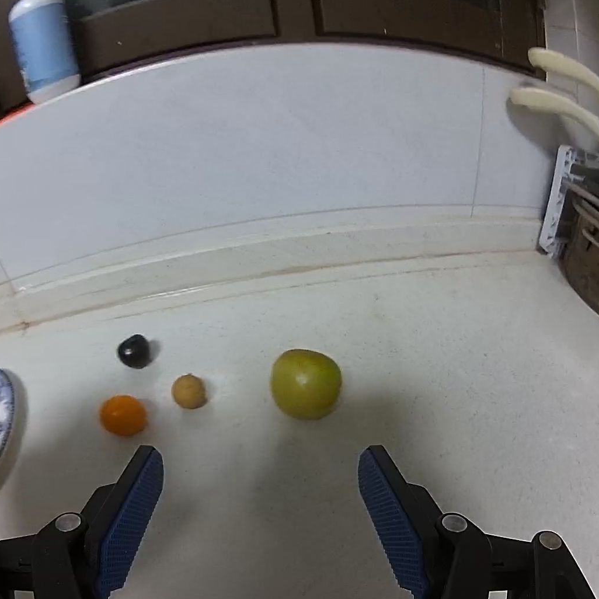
Would the yellow-green fruit at 305,376 have to move rightward in the image to sit directly above or below the small yellow fruit at 188,390?
Answer: no
If the wrist camera rolled 180 degrees about its lens axis, on which side of the small yellow fruit at 188,390 would the yellow-green fruit at 305,376 appear, left or right?
Answer: left
If this image were split down the middle into two tiles, which tile would hold the small dark fruit at 133,350, left or right?
Answer: left
